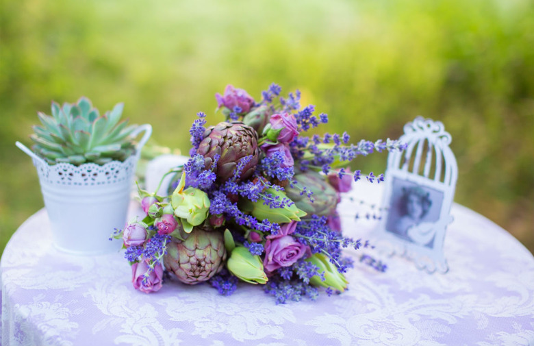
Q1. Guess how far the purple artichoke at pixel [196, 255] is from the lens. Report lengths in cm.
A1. about 66.2 cm

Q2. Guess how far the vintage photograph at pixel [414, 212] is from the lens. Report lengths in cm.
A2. about 79.8 cm

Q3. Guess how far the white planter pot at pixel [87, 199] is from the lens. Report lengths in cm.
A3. about 74.6 cm

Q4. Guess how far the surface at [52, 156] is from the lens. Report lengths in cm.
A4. about 73.7 cm

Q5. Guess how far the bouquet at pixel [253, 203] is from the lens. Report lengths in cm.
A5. about 69.5 cm

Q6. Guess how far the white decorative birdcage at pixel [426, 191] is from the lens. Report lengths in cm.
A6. about 78.5 cm

